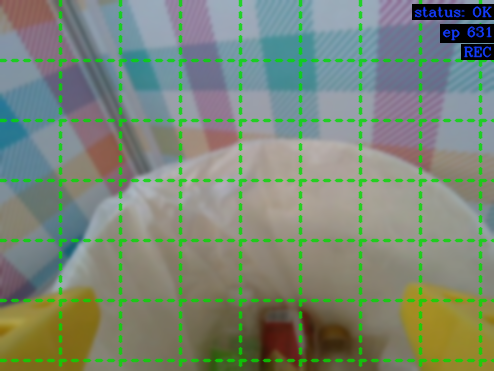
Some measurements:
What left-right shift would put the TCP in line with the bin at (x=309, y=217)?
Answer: right by 6.8 centimetres
